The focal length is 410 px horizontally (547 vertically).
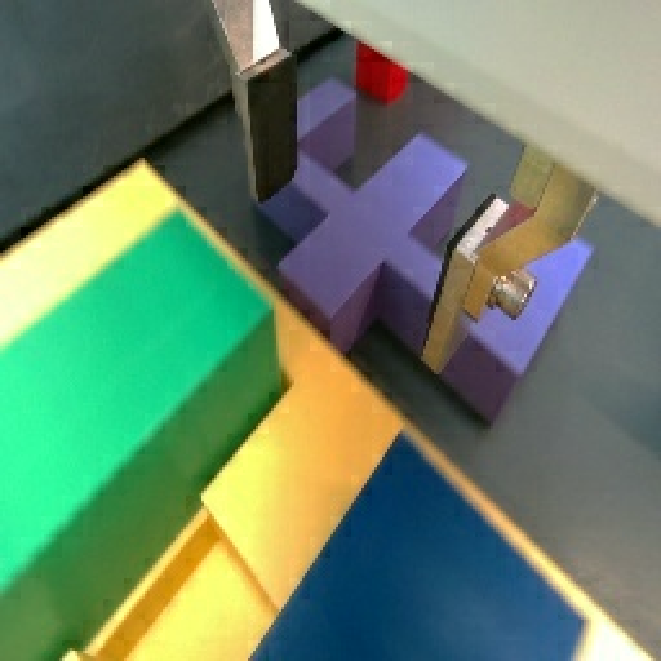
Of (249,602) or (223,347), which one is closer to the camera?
(223,347)

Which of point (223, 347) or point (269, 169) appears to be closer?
point (223, 347)

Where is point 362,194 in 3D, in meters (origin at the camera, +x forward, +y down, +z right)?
(0.189, -0.049, 0.019)

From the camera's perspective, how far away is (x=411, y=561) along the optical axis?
0.067 meters

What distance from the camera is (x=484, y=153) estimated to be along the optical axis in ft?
0.834

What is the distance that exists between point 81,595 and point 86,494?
22 mm

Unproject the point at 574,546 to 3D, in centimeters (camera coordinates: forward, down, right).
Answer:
(14.7, 5.9, 9.2)

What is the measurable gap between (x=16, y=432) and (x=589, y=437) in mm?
193

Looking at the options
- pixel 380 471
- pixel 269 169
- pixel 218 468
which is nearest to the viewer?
pixel 380 471

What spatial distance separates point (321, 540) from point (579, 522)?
0.113 metres

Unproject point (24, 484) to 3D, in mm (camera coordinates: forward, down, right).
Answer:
(72, 20, -54)

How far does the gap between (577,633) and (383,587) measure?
3.0cm

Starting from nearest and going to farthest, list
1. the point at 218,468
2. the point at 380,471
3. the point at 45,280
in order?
1. the point at 380,471
2. the point at 218,468
3. the point at 45,280

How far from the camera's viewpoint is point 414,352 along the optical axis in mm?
185

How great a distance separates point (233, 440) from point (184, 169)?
0.181 meters

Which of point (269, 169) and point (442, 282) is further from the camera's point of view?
point (269, 169)

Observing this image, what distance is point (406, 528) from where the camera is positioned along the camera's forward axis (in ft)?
0.229

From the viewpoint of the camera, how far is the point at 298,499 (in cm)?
9.9

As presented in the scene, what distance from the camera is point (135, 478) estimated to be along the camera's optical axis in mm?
79

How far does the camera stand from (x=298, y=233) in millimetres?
211

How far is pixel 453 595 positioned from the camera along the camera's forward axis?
0.065m

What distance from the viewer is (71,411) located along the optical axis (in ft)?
0.259

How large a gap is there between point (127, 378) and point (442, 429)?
126 millimetres
